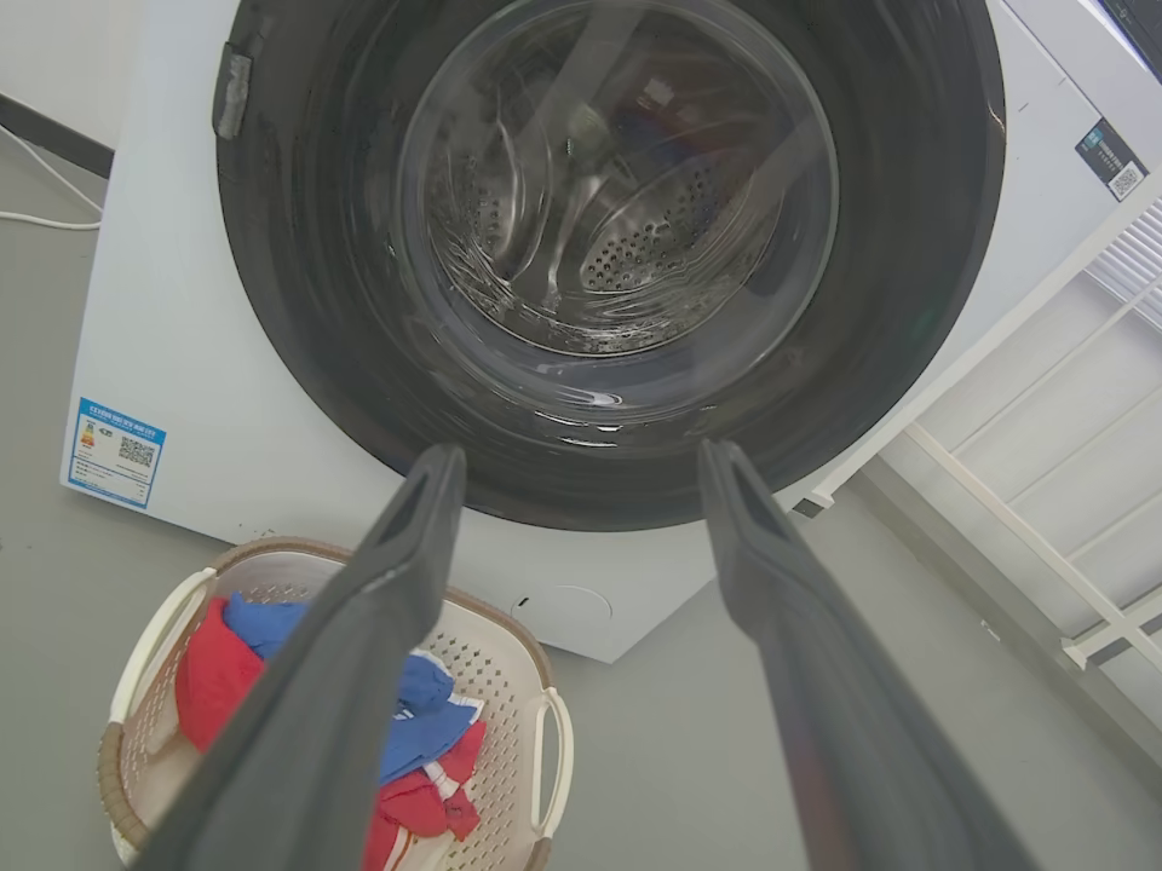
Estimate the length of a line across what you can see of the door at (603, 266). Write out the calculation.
True size: about 48.6 cm
Edges: (237, 266), (979, 266)
Size in the image = 979 - 237 = 742 px
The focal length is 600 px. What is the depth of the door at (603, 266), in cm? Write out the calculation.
Distance from the camera = focal length * true size / size in the image = 600 * 48.6 / 742 = 39.3 cm
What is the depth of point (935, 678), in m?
1.230
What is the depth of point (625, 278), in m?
0.484
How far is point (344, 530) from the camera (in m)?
0.564
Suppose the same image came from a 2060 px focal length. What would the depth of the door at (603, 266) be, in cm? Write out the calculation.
Distance from the camera = focal length * true size / size in the image = 2060 * 48.6 / 742 = 134.9 cm
